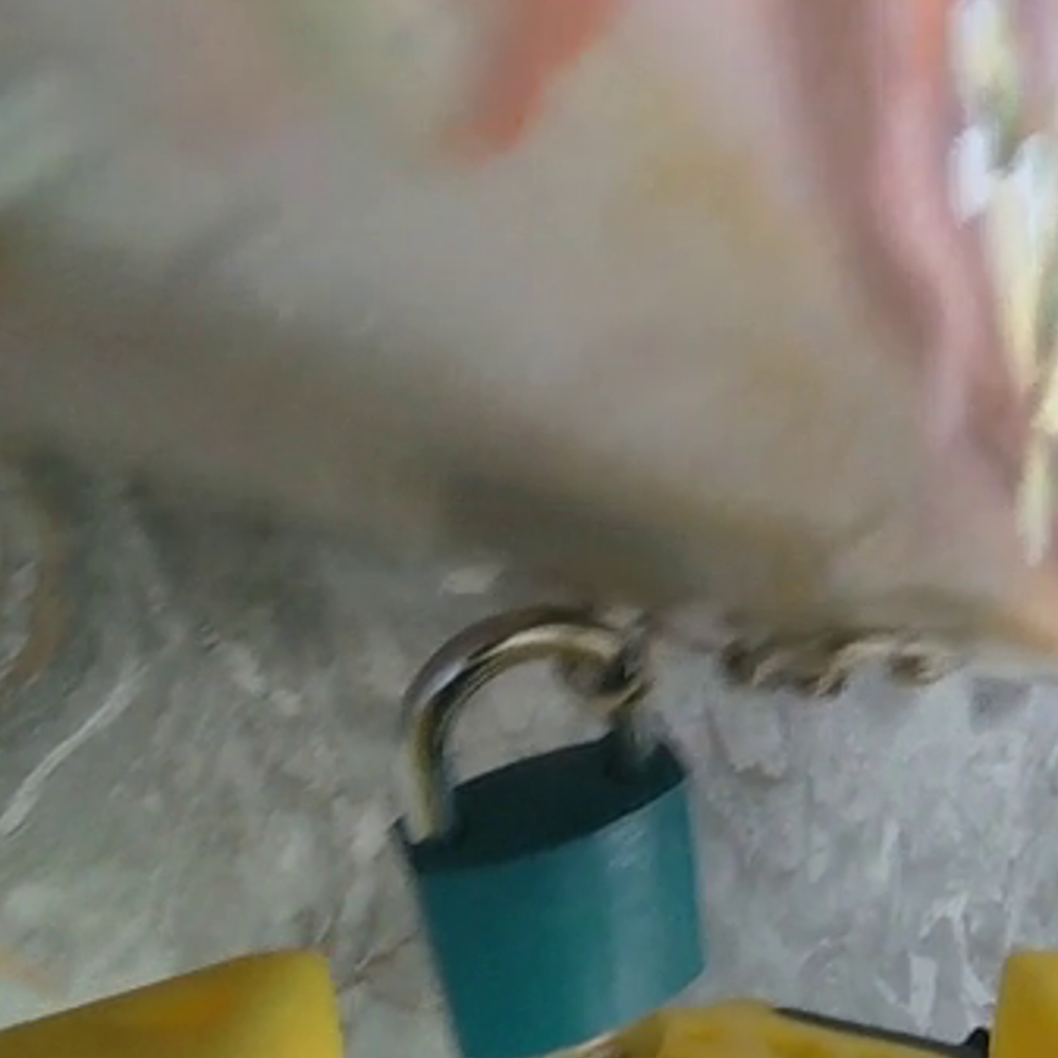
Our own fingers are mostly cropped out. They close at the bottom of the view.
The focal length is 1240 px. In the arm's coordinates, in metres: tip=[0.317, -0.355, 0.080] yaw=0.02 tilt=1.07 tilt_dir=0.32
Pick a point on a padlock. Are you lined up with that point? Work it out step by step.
Padlock: pixel (554, 890)
Where the gripper would land if lowered vertically: (428, 946)
Offset right in the image ≈ 0.007 m
Offset up in the image ≈ 0.004 m
Image right, in the arm's axes = (cos(yaw), sin(yaw)) = (cos(0.02), sin(0.02)) = (1.000, 0.020)
Image up, in the arm's axes = (-sin(yaw), cos(yaw)) = (-0.020, 1.000)
Move = offset right × image right + offset up × image up = 0.007 × (1.000, 0.020) + 0.004 × (-0.020, 1.000) = (0.007, 0.004) m
New position = tip + move = (0.317, -0.355) + (0.007, 0.004) = (0.324, -0.351) m
Distance to move = √(0.007² + 0.004²) = 0.008 m
Lined up (within 0.02 m)? 0.008 < 0.02, so yes
